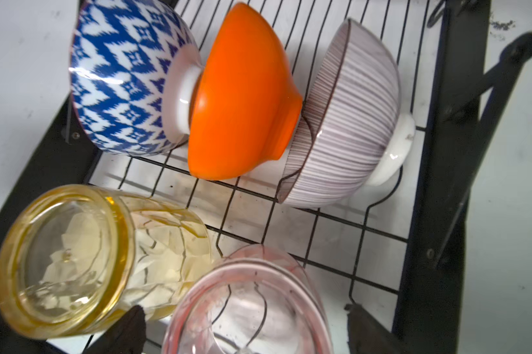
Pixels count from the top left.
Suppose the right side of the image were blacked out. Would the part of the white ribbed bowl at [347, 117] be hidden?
yes
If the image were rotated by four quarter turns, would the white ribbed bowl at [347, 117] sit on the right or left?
right
